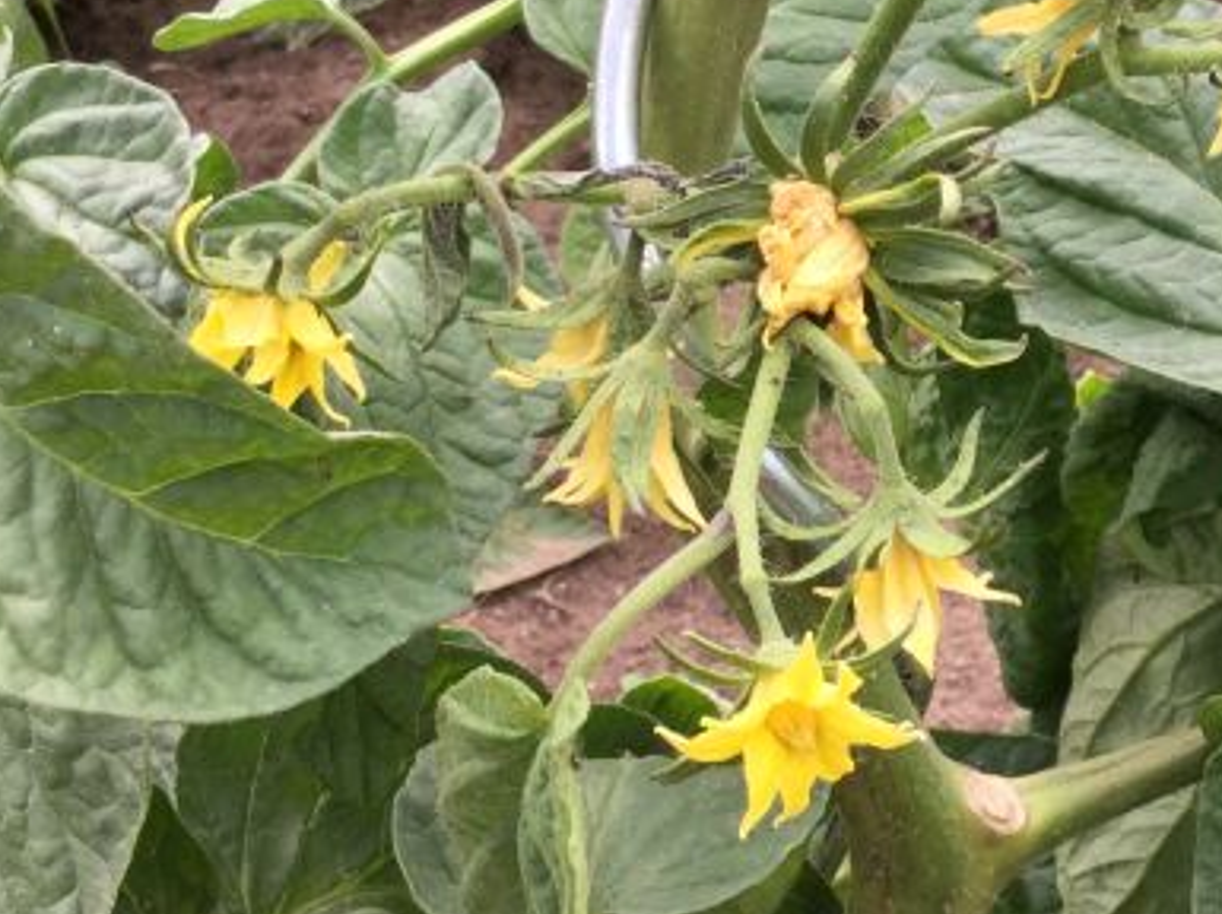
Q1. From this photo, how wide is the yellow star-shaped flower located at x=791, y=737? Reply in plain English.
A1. 3 cm wide.

